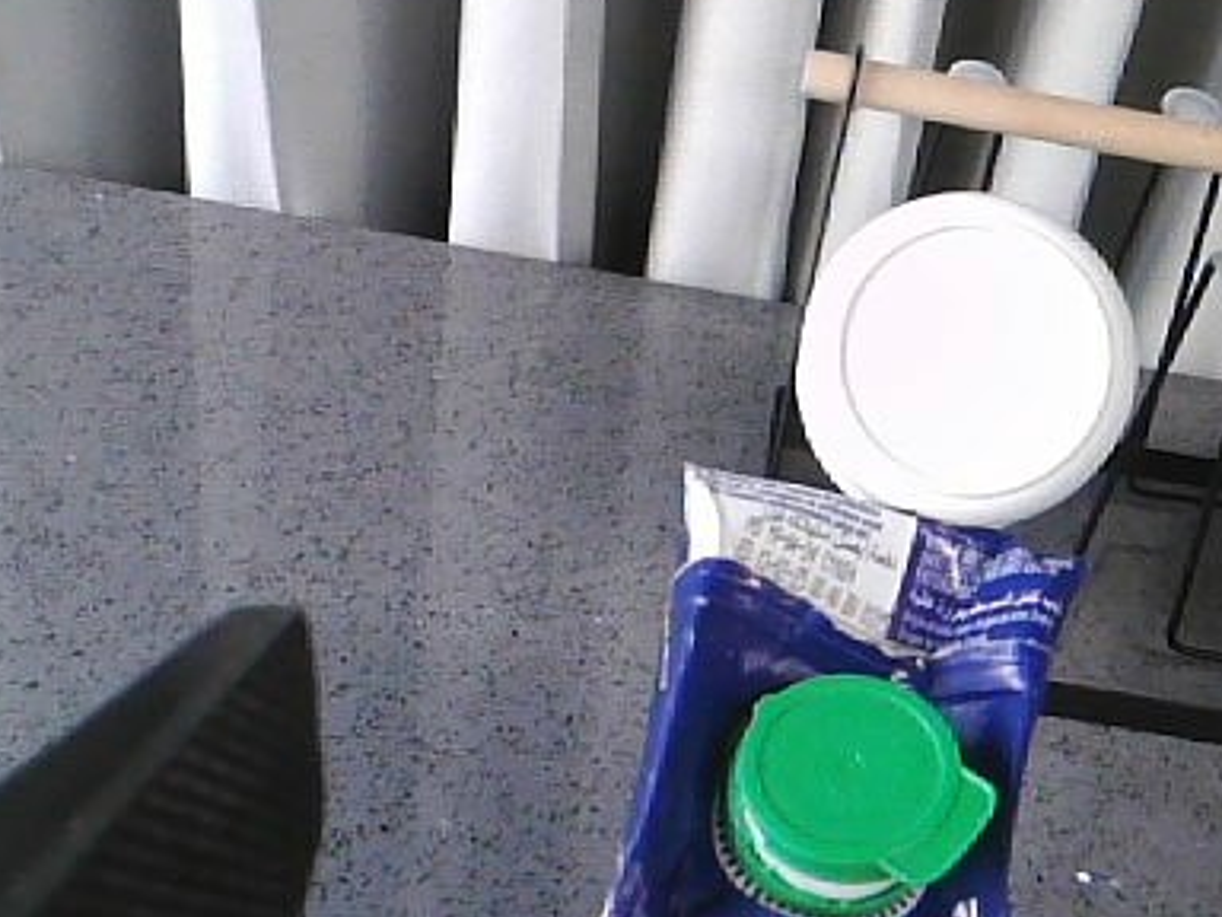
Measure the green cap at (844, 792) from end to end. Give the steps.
Physical span ≈ 3.4 cm
Opposite edges: (742, 867), (943, 721)
Span in pixels = √((943 − 742)² + (867 − 721)²) = 248 px
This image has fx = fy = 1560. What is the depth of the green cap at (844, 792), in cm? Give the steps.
Depth = focal length × physical span ÷ span in pixels = 1560 × 3.4 ÷ 248 = 21.4 cm
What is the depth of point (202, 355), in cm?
56.3
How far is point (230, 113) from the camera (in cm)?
61.6
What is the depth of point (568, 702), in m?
0.461
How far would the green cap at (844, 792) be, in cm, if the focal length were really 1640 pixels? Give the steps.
Depth = focal length × physical span ÷ span in pixels = 1640 × 3.4 ÷ 248 = 22.5 cm
